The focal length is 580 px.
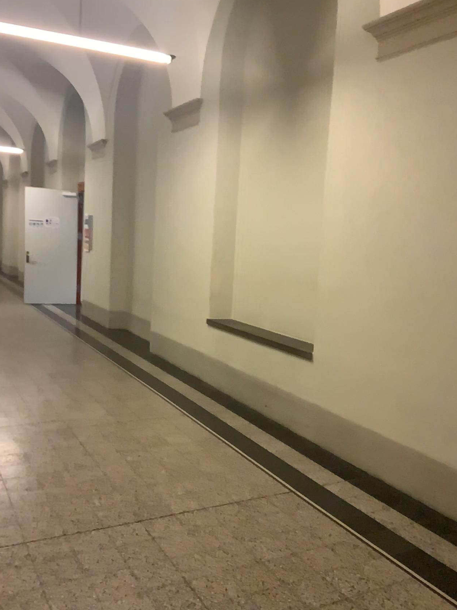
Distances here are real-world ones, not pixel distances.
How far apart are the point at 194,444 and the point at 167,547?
4.81 feet

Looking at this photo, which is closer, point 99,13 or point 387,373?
point 387,373

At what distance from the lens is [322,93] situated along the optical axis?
429 cm

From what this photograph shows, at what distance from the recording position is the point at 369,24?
3.93 metres

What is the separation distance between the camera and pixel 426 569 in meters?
2.87

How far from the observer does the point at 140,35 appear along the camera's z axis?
4.80 m

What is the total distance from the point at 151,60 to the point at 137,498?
3334 mm

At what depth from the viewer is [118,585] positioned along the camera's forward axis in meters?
2.59

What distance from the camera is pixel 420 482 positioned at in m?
3.67

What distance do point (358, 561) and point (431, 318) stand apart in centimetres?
148

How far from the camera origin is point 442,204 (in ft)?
11.4

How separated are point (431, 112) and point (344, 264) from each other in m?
1.23

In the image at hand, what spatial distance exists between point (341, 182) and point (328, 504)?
2240mm

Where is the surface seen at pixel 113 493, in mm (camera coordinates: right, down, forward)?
(-683, 1113, 3464)

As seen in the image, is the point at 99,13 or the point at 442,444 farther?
the point at 99,13

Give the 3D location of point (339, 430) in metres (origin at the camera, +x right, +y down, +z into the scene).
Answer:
(0.83, 0.94, 4.43)

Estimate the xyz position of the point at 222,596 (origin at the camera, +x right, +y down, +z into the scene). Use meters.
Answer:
(-0.03, 1.26, 2.55)

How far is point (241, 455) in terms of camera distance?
4.21 metres

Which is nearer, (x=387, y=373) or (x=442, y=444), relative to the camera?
(x=442, y=444)

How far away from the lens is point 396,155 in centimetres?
381

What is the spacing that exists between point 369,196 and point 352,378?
1305 millimetres
